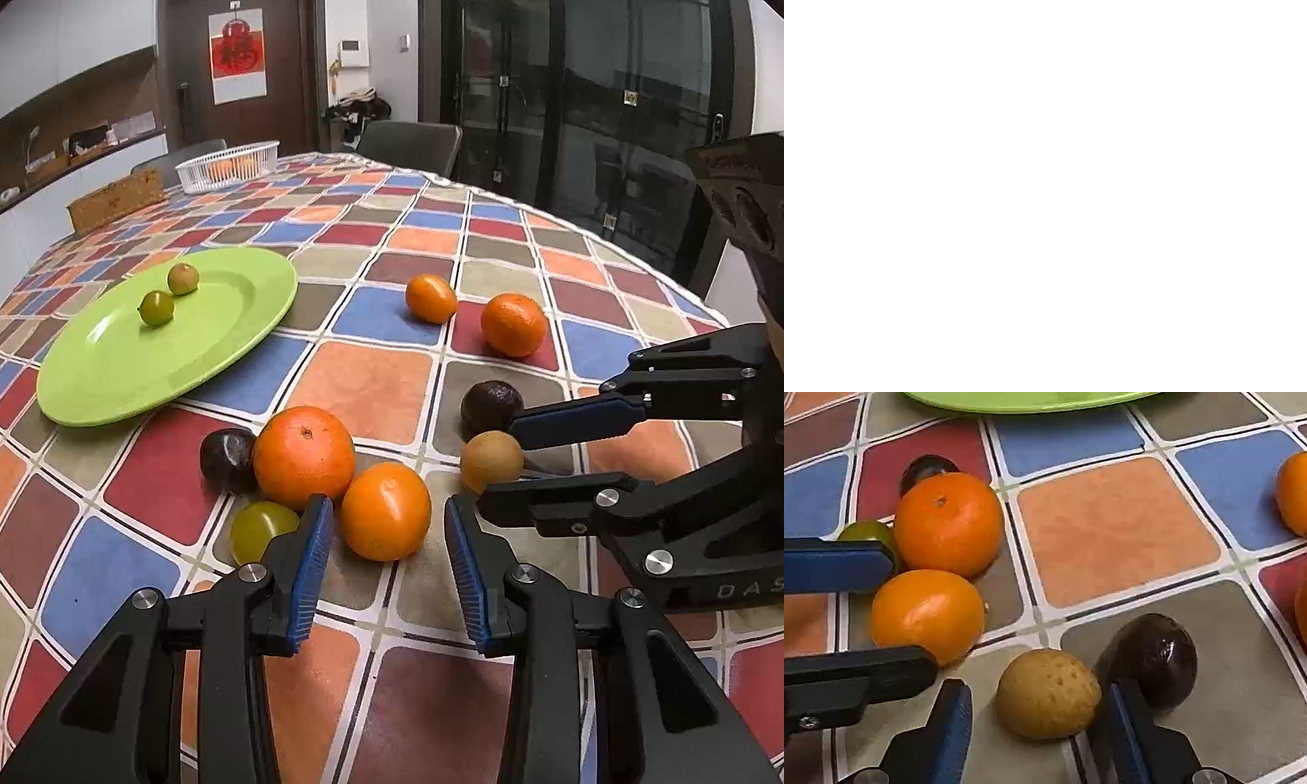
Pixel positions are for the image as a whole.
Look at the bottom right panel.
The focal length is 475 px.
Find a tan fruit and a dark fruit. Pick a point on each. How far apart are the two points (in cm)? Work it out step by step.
Tan fruit: at (1048, 694), depth ≈ 12.0 cm
Dark fruit: at (1150, 661), depth ≈ 12.1 cm
Difference in the image plane ≈ 2.8 cm
Depth difference = 12.1 - 12.0 = 0.1 cm
Distance = sqrt(difference in the image plane^2 + depth difference^2) = sqrt(2.8^2 + 0.1^2) = 2.8 cm
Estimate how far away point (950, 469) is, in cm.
19.3
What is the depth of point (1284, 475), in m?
0.166
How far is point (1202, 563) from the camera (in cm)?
16.7
